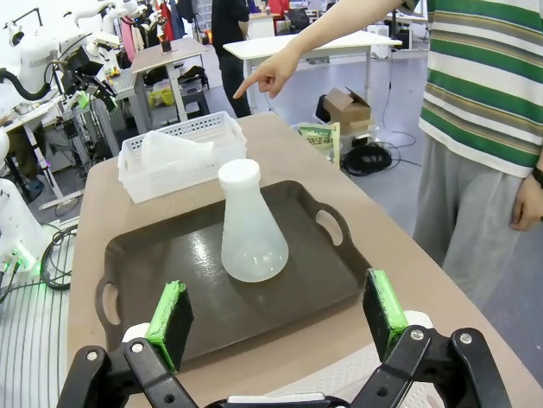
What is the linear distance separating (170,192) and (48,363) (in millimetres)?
483

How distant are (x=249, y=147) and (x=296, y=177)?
186 millimetres

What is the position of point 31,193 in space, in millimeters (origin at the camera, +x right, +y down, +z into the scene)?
(-2347, -123, 2413)

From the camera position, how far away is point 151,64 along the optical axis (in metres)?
2.02

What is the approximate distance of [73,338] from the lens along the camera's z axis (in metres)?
0.40

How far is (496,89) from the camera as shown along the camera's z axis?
429 mm

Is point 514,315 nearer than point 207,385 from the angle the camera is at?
No

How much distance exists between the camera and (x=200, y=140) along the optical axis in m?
0.82

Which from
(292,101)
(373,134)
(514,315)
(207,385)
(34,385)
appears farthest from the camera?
(292,101)

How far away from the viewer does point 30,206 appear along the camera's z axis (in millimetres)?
2333

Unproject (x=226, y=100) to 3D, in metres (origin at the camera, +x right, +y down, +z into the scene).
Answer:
(-0.535, -1.233, 3.566)

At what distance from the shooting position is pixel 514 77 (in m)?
0.39

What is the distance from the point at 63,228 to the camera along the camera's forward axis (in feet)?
2.72

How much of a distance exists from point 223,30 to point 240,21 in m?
0.15

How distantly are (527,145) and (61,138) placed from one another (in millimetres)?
3407

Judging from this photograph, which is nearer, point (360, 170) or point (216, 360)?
point (216, 360)

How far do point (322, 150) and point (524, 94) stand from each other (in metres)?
1.73

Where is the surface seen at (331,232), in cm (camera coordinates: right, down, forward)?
(10.2, 4.7, 51.9)

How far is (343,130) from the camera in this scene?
2271mm

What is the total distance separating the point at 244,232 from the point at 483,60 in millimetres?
510

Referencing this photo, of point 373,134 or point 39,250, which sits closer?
point 39,250

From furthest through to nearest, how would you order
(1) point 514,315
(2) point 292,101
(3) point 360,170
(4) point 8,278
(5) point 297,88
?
1. (5) point 297,88
2. (2) point 292,101
3. (3) point 360,170
4. (1) point 514,315
5. (4) point 8,278

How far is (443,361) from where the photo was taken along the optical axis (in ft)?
0.26
